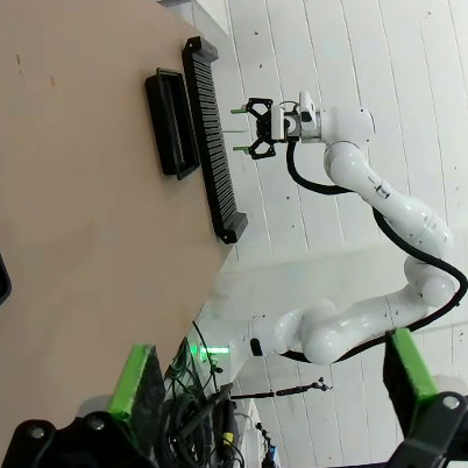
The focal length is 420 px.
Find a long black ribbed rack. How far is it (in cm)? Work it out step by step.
Location: (199, 54)
Edge pixels: (196, 38), (232, 242)
Size in the image = sqrt((232 - 196)^2 + (242 - 38)^2) = 207 px
Real size ≈ 47.8 cm
Depth = focal length * real size / size in the image = 420 * 47.8 / 207 = 97.0 cm
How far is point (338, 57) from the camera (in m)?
2.023
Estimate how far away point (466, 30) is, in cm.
192.3
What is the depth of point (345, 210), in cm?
214.9
